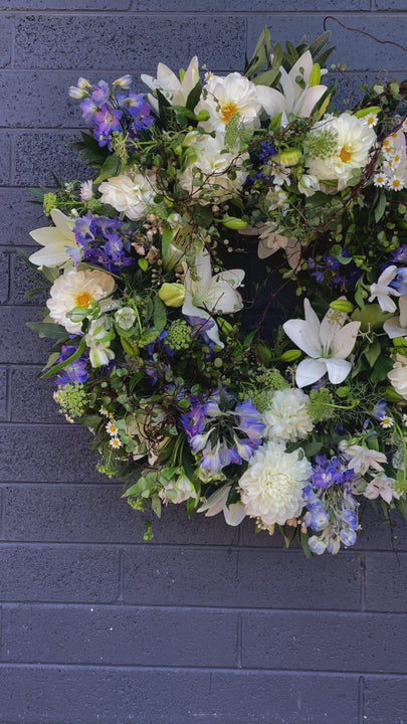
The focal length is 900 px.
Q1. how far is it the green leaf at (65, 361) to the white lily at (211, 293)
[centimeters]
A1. roughly 24.9cm

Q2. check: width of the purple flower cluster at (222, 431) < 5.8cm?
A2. no

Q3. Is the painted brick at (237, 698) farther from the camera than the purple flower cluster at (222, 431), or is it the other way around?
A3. the painted brick

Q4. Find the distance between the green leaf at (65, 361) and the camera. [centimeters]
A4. roughly 135.9cm

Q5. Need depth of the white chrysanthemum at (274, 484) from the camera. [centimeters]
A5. roughly 134.2cm

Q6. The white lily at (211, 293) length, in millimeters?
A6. roughly 152mm

